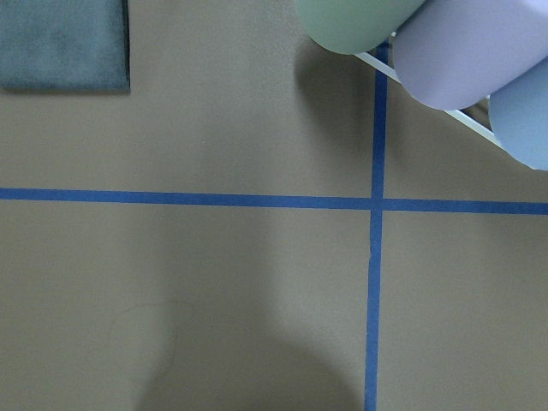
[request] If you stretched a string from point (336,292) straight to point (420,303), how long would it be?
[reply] 7.1 cm
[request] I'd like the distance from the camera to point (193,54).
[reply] 34.2 cm
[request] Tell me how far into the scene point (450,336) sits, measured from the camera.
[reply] 33.2 cm
